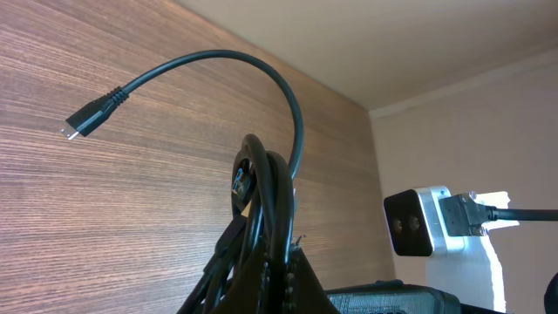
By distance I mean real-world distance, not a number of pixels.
[request] I'd like to know the distance between pixel (391,112) and pixel (380,73).
[reply] approx 198mm
[request] At what distance from the camera does pixel (380,73) appear?
[reply] Pixel (380,73) sits about 670mm away.
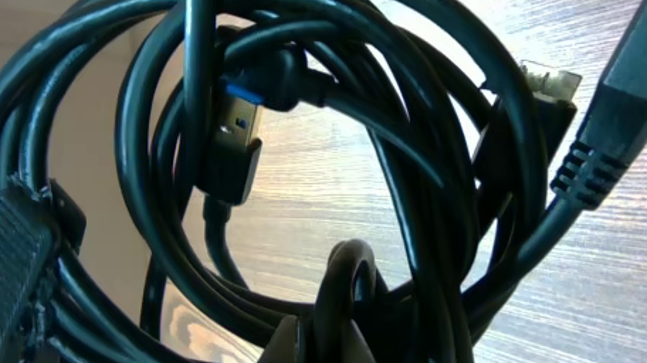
[request] I'd like to know the distance between pixel (607,341) and pixel (231,148).
[reply] approx 247mm
[request] At what distance from the camera does pixel (142,268) appear?
[reply] Pixel (142,268) sits about 918mm away.
